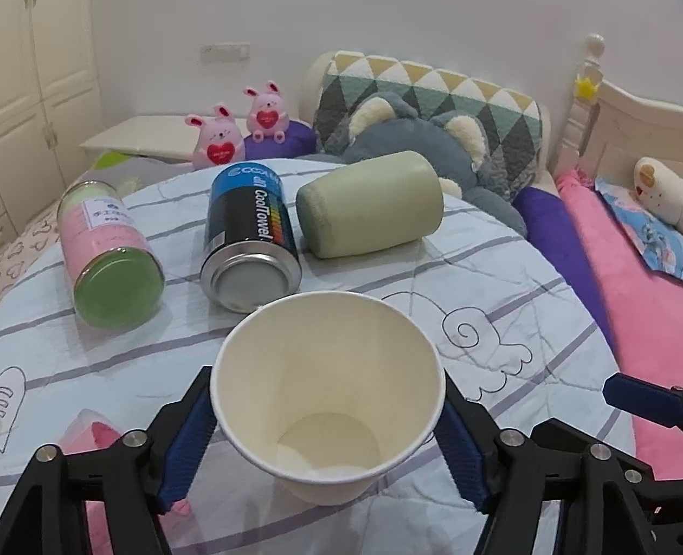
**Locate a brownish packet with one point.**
Not in view.

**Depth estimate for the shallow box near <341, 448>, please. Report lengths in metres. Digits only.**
Not in this picture.

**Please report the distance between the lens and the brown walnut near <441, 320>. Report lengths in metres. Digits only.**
No brown walnut in this image.

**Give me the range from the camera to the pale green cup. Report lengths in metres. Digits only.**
0.242

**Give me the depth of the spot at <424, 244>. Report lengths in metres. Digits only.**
0.294

